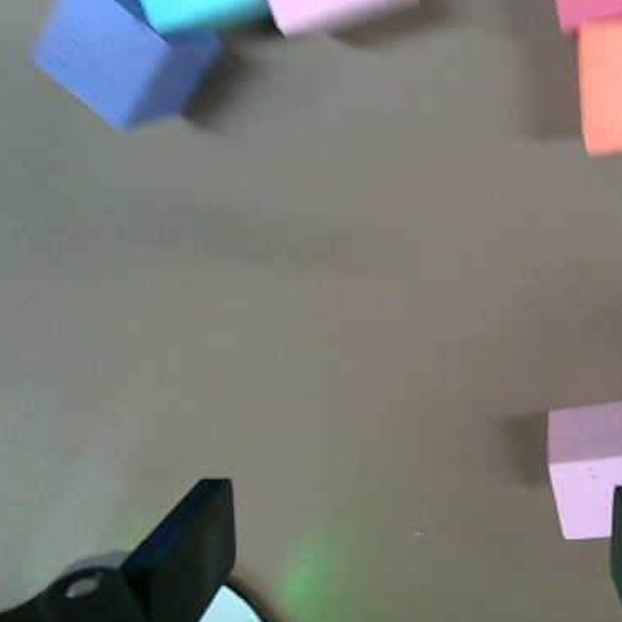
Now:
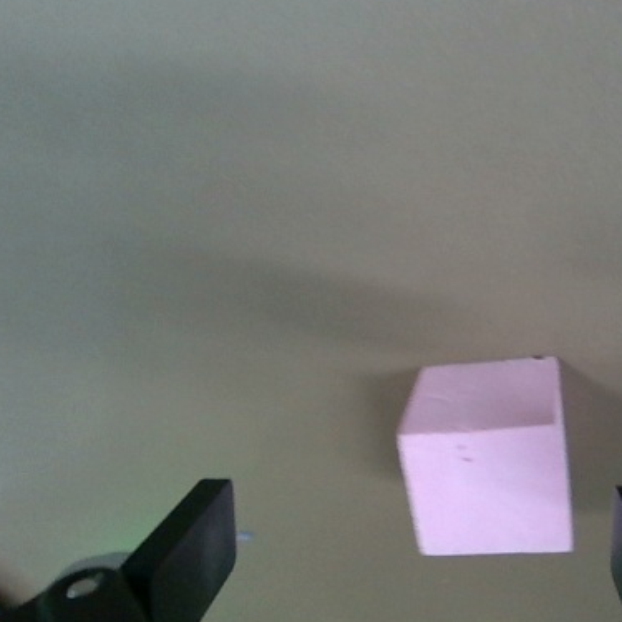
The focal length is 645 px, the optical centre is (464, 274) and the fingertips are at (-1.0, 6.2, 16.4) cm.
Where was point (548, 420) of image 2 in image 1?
out of view
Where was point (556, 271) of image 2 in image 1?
out of view
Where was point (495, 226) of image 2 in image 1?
[596, 316]
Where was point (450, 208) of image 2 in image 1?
[564, 306]
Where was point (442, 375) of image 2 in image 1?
[564, 416]
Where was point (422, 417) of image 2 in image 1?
[559, 450]
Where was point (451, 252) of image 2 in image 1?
[566, 334]
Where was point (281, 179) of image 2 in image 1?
[446, 292]
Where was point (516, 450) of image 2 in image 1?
out of view
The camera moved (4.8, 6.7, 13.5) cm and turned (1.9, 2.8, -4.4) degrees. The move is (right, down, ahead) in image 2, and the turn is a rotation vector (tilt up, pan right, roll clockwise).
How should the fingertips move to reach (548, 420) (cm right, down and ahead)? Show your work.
Match in image 1: out of view, so can't triangulate
Depth ≈ 24.4 cm
Right of the camera = (x − centre x) × depth ÷ focal length = (548 − 464) × 24.4 ÷ 645 = 3.2 cm
Down from the camera = (y − centre y) × depth ÷ focal length = (420 − 274) × 24.4 ÷ 645 = 5.5 cm
From the fingertips = (right, down, depth) − fingertips = (3.2, 5.5, 24.4) − (-1.0, 6.2, 16.4) = (4.2, -0.7, 8.0) cm
Between the fingers? no
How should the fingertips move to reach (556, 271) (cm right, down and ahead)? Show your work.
Match in image 1: out of view, so can't triangulate
Depth ≈ 28.2 cm
Right of the camera = (x − centre x) × depth ÷ focal length = (556 − 464) × 28.2 ÷ 645 = 4.0 cm
Down from the camera = (y − centre y) × depth ÷ focal length = (271 − 274) × 28.2 ÷ 645 = -0.1 cm
From the fingertips = (right, down, depth) − fingertips = (4.0, -0.1, 28.2) − (-1.0, 6.2, 16.4) = (5.0, -6.3, 11.8) cm
Between the fingers? no
